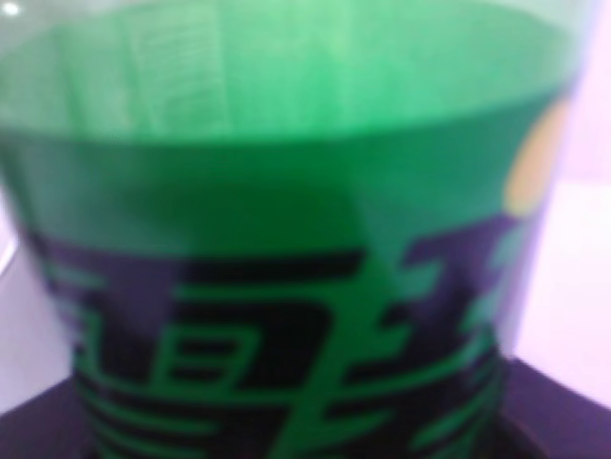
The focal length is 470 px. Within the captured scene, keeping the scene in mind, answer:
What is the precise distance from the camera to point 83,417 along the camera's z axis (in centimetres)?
6.4

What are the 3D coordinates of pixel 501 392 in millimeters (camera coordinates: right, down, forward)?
(29, 27, 71)

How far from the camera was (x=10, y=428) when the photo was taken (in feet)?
0.198

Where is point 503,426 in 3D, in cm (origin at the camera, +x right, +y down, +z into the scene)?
(2.5, 2.7, 6.1)

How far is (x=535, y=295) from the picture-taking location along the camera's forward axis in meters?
0.204

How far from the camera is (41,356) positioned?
0.189m

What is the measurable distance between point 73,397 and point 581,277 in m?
0.210

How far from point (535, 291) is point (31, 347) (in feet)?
0.697

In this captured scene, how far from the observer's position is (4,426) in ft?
0.201

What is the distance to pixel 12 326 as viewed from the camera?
0.198 m

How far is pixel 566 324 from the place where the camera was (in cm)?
19.3

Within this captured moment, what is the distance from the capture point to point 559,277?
21.1cm

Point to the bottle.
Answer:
(286, 144)
